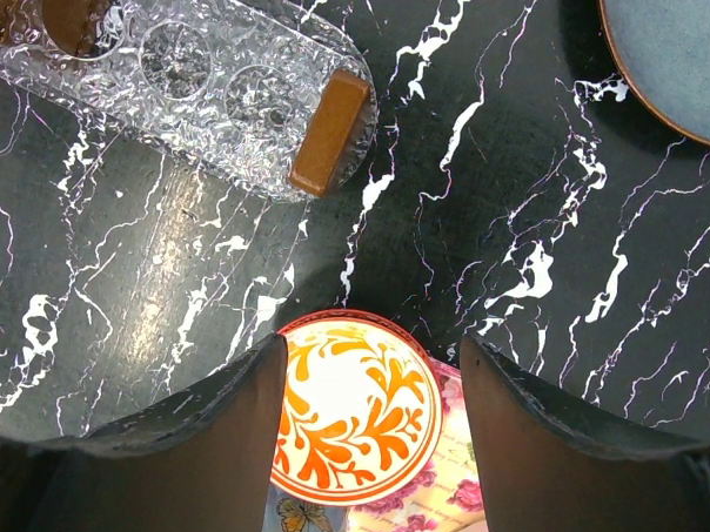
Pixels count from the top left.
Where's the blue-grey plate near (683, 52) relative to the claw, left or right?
I'd say right.
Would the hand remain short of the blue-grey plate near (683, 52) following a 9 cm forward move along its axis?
yes
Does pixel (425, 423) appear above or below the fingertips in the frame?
In the frame, pixel (425, 423) is below the fingertips.
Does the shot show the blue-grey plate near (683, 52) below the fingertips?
No.
